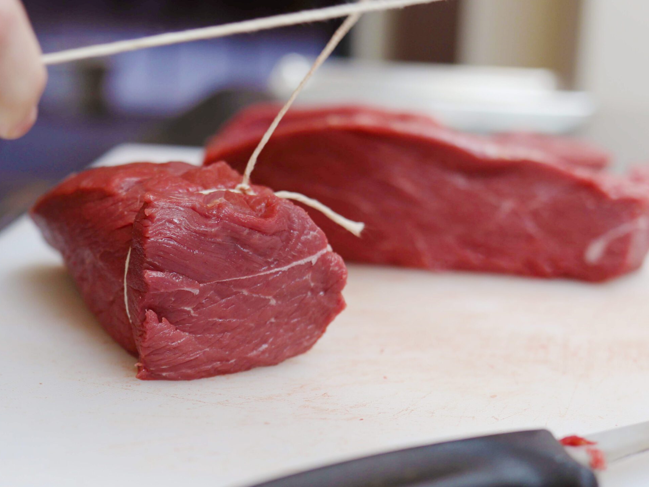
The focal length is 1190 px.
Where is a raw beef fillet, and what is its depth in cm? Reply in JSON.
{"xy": [195, 267], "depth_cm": 45.5}
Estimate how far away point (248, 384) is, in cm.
46.7
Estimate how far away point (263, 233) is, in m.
0.46
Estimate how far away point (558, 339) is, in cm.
51.7
